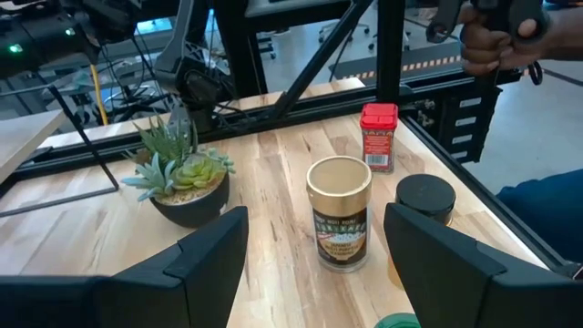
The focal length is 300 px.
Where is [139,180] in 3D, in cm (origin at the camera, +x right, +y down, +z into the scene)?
(-17.7, 1.6, 33.8)

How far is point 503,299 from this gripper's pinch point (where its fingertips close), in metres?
0.06

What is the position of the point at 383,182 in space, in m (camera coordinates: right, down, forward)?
(0.127, 0.022, 0.416)

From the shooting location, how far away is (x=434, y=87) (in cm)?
55.3

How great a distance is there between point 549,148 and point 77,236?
6.057 feet

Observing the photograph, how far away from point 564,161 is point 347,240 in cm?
158.5

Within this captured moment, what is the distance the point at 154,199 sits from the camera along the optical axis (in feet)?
1.13

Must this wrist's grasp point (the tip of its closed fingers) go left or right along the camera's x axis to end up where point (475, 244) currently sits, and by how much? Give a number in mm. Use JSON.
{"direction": "right", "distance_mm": 34}

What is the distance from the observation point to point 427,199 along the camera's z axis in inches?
8.93

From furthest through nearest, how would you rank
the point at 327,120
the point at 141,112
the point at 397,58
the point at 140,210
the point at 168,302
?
the point at 141,112 → the point at 327,120 → the point at 397,58 → the point at 140,210 → the point at 168,302

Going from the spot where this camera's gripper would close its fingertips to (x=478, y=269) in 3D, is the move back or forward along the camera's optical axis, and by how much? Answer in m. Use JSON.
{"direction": "back", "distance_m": 0.049}

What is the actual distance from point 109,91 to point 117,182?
2250 mm

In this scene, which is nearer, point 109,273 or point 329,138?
point 109,273

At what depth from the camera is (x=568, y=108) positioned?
1.66 meters

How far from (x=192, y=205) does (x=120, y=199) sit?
7.62 inches

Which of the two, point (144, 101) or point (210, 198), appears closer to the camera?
point (210, 198)

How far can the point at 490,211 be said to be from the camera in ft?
1.15

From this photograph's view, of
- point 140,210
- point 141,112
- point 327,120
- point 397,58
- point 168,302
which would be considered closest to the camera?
point 168,302

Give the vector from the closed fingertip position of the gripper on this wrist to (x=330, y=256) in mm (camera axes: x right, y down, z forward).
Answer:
(27, 71, 189)

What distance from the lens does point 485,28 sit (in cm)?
32.6

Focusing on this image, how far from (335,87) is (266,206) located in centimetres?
39.5

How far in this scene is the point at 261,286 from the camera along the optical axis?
310 mm

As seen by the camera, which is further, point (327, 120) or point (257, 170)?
point (327, 120)

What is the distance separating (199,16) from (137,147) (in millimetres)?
264

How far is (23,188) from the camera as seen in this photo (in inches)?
20.72

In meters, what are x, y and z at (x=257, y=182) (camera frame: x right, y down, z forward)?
(-0.056, 0.024, 0.454)

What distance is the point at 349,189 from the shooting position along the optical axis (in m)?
0.28
